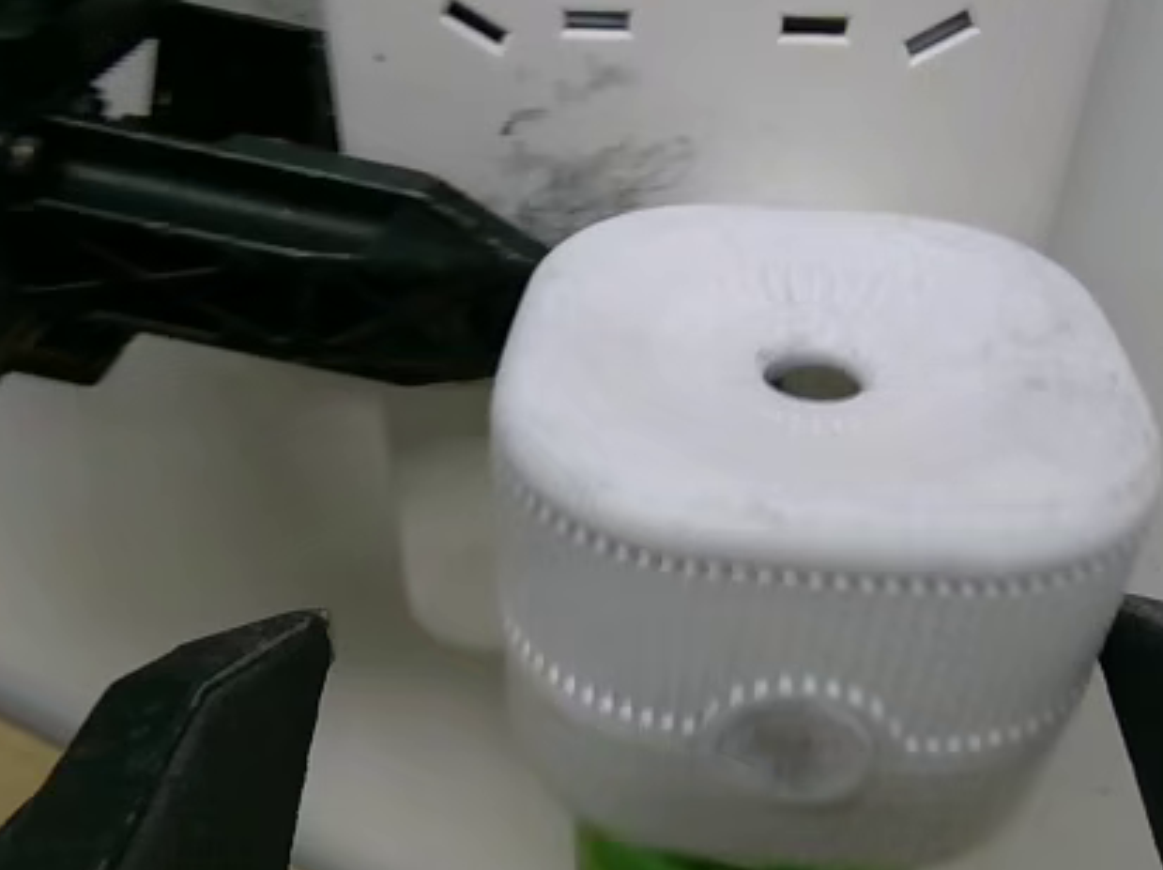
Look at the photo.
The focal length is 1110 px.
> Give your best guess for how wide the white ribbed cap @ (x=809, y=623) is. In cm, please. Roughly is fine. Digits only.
5
